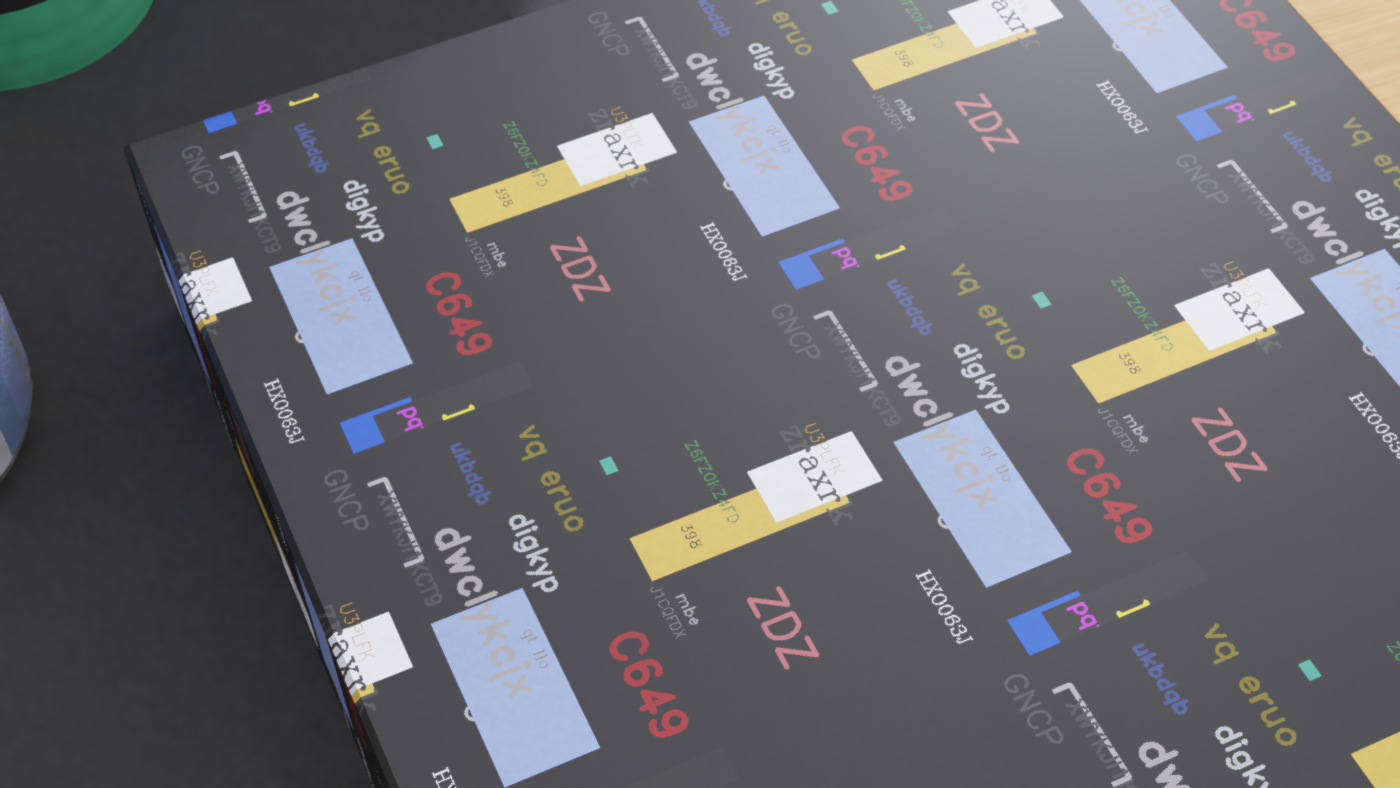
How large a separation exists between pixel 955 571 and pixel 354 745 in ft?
0.257

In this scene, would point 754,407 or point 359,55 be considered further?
point 359,55

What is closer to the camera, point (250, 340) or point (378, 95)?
point (250, 340)

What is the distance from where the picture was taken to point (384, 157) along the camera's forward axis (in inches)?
11.26

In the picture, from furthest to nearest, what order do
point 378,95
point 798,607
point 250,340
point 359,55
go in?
point 359,55 > point 378,95 > point 250,340 > point 798,607

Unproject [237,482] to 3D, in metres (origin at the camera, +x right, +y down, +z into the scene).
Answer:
(-0.061, 0.012, 0.297)

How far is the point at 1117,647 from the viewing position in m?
0.240

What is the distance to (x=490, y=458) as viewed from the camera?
0.843 feet

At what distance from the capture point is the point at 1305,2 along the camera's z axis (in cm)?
127.5

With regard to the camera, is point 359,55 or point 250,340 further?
point 359,55

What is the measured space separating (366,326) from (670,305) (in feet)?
0.120

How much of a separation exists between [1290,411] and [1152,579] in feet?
0.096

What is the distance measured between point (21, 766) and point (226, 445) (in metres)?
0.051

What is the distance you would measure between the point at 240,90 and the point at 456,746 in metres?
0.143

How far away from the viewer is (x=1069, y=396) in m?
0.260

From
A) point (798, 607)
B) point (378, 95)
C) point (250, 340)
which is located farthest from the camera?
point (378, 95)

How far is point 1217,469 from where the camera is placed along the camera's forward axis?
25.4 cm

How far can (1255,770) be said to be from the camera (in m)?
0.231

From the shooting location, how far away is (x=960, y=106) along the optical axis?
28.9 cm

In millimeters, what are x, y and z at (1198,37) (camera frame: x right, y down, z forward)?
(66, -47, 296)

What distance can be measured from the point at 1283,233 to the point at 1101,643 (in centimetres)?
6.5

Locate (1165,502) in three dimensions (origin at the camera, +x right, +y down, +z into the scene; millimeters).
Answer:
(52, 12, 251)

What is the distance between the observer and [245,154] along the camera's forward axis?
0.287 m
